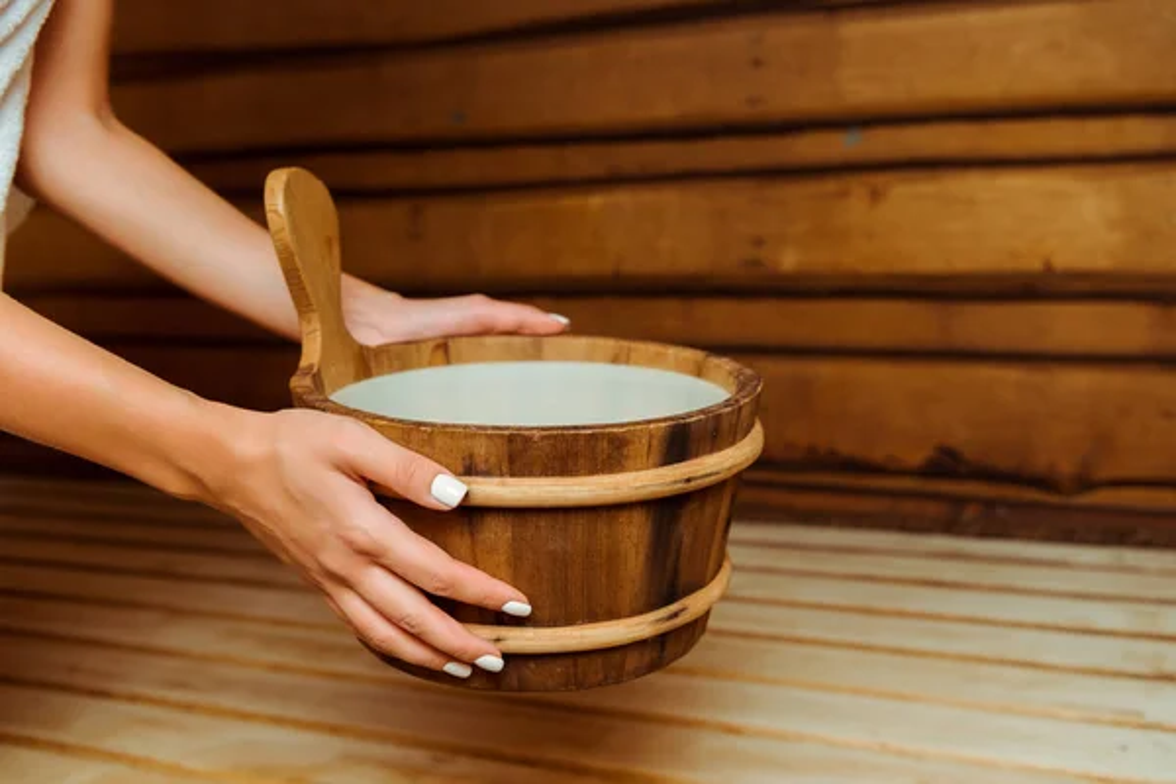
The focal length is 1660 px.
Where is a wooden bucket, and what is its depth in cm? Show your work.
Location: (545, 471)
Opposite edges: (267, 216), (706, 608)
Size in the image = √((706 - 267)² + (608 - 216)²) = 589 px
True size ≈ 26.0 cm
Depth = focal length · true size / size in the image = 1660 · 26.0 / 589 = 73.3 cm
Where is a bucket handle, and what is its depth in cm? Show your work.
Location: (312, 271)
Opposite edges: (289, 169), (338, 387)
Size in the image = √((338 - 289)² + (387 - 169)²) = 223 px
True size ≈ 11.3 cm
Depth = focal length · true size / size in the image = 1660 · 11.3 / 223 = 84.1 cm
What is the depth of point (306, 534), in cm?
72.9
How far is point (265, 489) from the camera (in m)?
0.73
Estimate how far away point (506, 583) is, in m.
0.72
